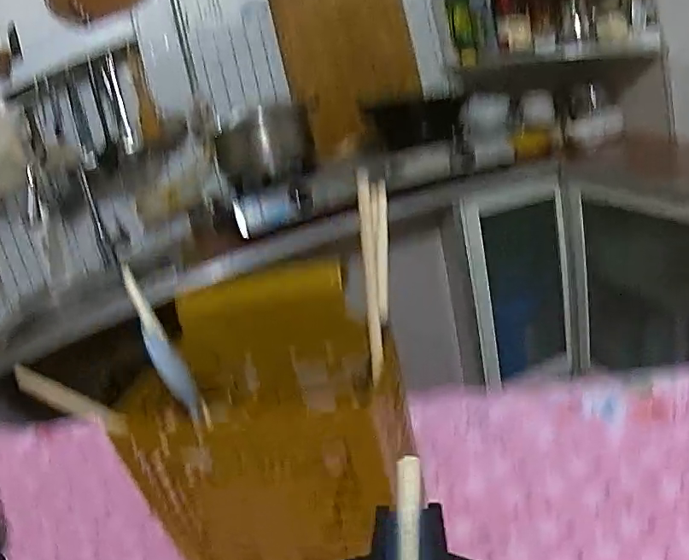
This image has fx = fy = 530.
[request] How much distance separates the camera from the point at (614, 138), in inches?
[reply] 60.9 inches.
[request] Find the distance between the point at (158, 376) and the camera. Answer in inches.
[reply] 11.9 inches.
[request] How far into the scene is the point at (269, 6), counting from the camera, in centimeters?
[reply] 148.1 centimeters.
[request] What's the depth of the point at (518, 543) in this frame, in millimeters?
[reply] 267 millimeters.
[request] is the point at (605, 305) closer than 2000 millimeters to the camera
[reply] Yes.
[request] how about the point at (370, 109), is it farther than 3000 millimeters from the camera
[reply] No.
